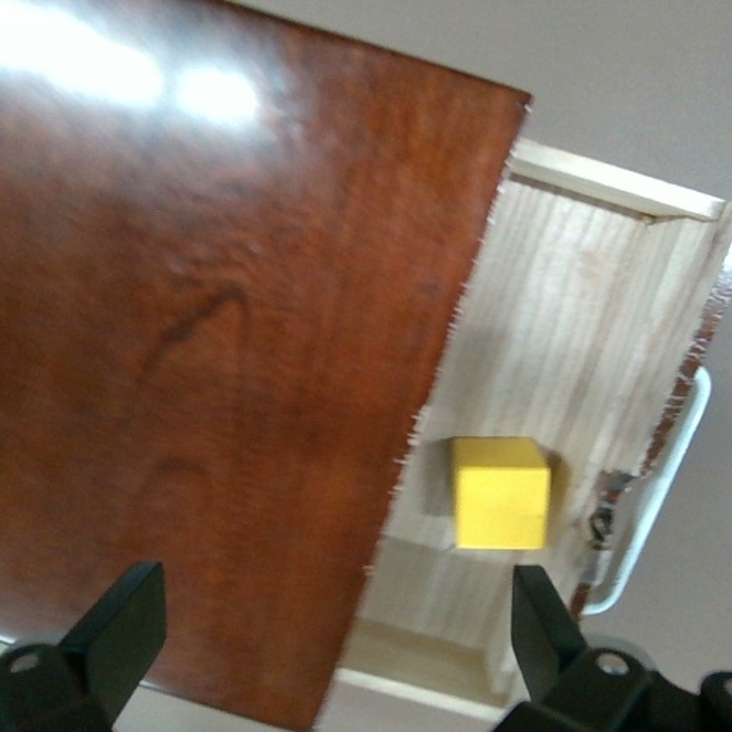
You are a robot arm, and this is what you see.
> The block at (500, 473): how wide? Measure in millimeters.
51 millimetres
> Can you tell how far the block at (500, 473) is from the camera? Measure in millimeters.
322 millimetres
